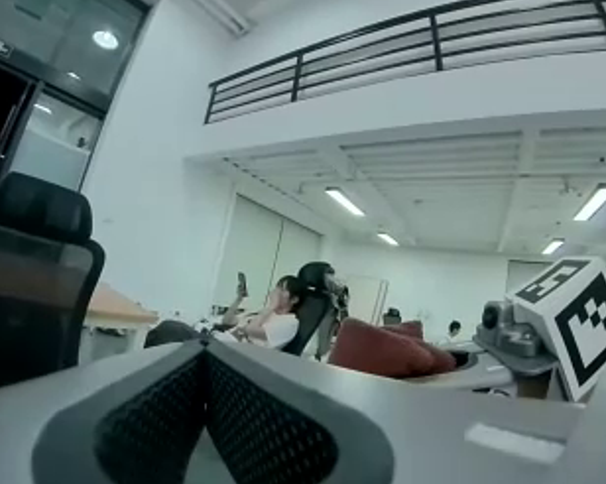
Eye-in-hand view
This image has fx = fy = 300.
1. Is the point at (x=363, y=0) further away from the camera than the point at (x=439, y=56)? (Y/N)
Y
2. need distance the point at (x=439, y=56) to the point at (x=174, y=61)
3.23 meters
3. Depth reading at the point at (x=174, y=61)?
3.35 meters
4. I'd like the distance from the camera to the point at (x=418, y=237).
6.40 meters
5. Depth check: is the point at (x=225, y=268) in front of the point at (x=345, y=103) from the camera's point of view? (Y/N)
N
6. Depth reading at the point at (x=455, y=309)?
5.93 meters
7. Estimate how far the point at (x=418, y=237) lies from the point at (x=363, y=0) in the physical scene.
4.61 meters
